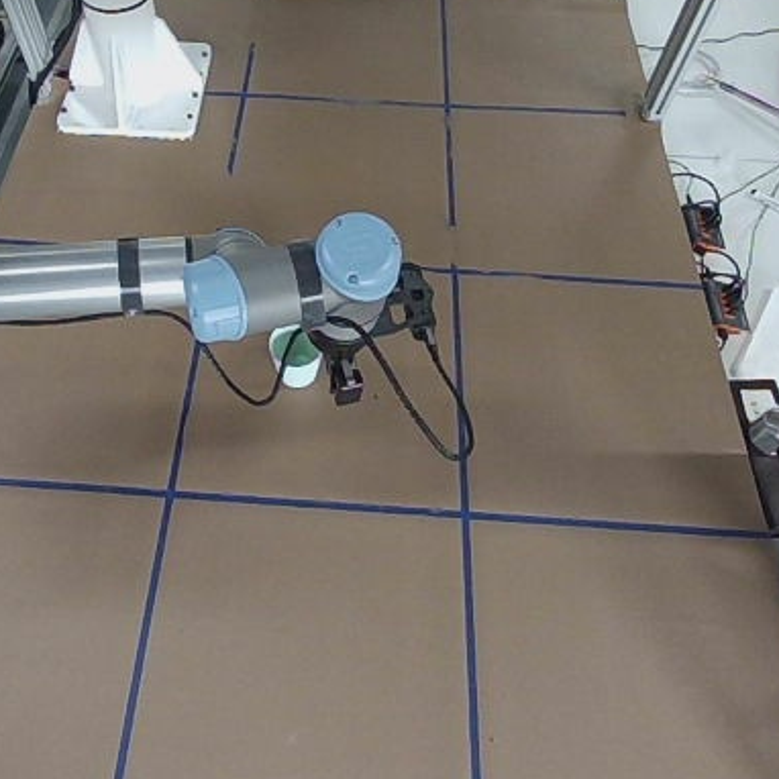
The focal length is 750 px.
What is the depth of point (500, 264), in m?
1.246
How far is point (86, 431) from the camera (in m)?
1.074
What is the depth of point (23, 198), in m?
1.323
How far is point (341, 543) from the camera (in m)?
0.984
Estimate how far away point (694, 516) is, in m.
1.006
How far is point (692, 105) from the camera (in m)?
1.624
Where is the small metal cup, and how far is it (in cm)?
(771, 429), 108.8 cm
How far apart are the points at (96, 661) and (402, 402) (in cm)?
51.9
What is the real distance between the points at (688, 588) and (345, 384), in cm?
53.2
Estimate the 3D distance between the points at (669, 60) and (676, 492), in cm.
76.1
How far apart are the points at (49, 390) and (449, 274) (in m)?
0.649
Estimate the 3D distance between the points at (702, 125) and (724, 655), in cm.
108.1
